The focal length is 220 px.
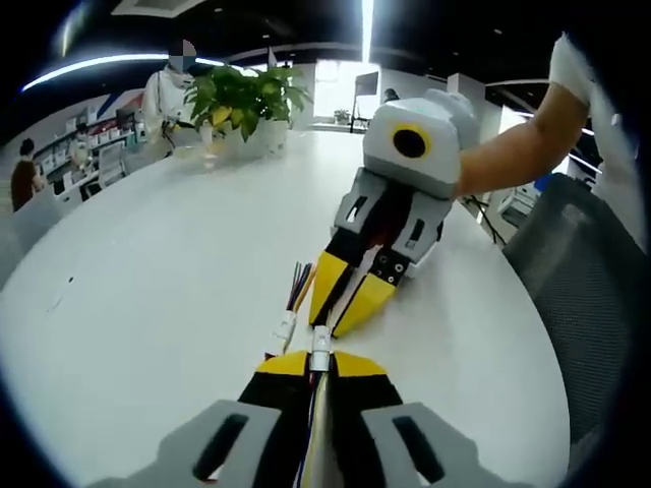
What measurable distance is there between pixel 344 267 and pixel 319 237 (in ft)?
0.322

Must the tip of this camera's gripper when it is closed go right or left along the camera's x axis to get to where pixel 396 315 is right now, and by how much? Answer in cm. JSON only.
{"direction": "right", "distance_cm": 5.9}

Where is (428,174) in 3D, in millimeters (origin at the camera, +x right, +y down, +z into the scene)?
(76, -56, 134)

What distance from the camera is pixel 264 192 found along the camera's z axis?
1.122 ft

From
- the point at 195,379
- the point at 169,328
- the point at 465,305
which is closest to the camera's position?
the point at 195,379

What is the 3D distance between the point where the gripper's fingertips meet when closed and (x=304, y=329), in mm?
20

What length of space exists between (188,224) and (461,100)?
0.337 m

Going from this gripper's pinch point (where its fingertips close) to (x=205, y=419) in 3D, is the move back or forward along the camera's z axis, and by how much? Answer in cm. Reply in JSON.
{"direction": "back", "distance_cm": 8.1}

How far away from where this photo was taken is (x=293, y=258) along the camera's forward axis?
20.5cm

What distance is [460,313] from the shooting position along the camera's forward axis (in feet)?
0.503

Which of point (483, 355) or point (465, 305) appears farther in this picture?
point (465, 305)

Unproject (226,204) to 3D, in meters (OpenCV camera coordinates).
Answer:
(-0.149, -0.074, 0.303)

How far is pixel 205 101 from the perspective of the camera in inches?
16.49

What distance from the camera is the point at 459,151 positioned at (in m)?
0.115

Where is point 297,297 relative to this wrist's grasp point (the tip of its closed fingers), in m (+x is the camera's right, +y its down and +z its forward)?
(-0.017, -0.016, 0.036)

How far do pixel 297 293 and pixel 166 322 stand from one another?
0.367 ft

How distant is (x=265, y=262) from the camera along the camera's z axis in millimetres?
198

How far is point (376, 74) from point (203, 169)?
2704mm

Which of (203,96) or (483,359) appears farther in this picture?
(203,96)

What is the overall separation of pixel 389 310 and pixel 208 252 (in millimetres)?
185

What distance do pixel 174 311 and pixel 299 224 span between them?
0.173 m

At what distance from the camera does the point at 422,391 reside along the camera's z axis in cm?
10.3

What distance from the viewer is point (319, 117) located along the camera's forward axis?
4.197 metres

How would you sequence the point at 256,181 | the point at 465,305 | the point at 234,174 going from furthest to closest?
the point at 234,174 > the point at 256,181 > the point at 465,305

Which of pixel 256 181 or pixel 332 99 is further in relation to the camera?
pixel 332 99

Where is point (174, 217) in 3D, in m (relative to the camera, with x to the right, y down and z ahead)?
(-0.229, -0.055, 0.271)

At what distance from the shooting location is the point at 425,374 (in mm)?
112
